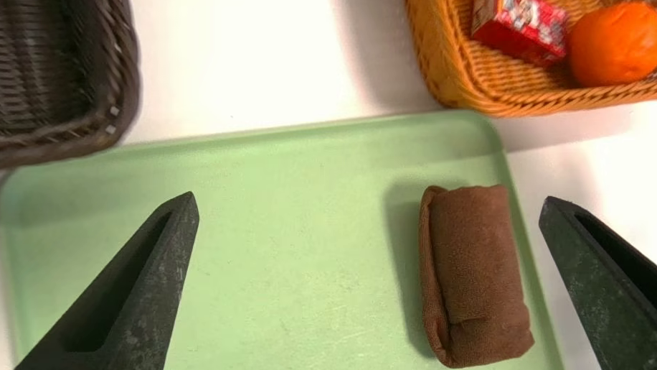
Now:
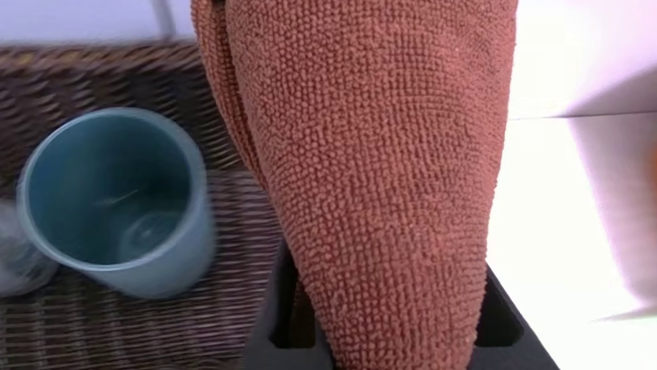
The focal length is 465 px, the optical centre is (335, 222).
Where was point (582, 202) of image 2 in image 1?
[341, 23]
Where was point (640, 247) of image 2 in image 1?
[389, 64]
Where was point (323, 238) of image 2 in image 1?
moved
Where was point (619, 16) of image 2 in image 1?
out of view
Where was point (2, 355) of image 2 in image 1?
out of view
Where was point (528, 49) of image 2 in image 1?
out of view
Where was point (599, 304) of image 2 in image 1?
[348, 109]
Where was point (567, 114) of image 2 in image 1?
out of view
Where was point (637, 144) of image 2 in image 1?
out of view
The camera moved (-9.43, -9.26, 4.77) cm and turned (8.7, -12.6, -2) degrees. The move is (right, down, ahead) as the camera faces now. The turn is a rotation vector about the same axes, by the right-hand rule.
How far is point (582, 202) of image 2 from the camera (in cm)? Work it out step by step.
Match in image 1: (341, 23)
Lens distortion: small
With the camera's turn undone = (341, 23) rotated by (-8.7, 12.6, 2) degrees = (448, 100)
Parallax in x = 448 - 582 = -134 px
Pixels from centre = 448 - 335 = 113 px
Depth = (focal length * move right - pixels from centre * move ahead) / parallax = (465 * (-9.43) - 113 * 4.77) / (-134) = (-4384.95 - 539.01) / (-134) = -4923.96 / (-134) = 36.7 cm
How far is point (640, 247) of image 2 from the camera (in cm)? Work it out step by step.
Match in image 1: (389, 64)
Lens distortion: small
With the camera's turn undone = (389, 64) rotated by (-8.7, 12.6, 2) degrees = (497, 137)
Parallax in x = 497 - 640 = -143 px
Pixels from centre = 497 - 335 = 162 px
Depth = (focal length * move right - pixels from centre * move ahead) / parallax = (465 * (-9.43) - 162 * 4.77) / (-143) = (-4384.95 - 772.74) / (-143) = -5157.69 / (-143) = 36.1 cm
